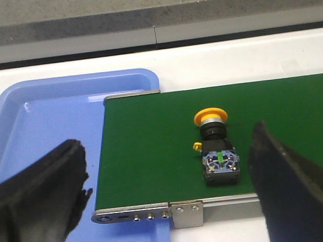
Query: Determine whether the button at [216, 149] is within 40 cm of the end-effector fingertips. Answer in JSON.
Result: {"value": true}
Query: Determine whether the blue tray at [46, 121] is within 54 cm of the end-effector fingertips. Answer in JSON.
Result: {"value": true}
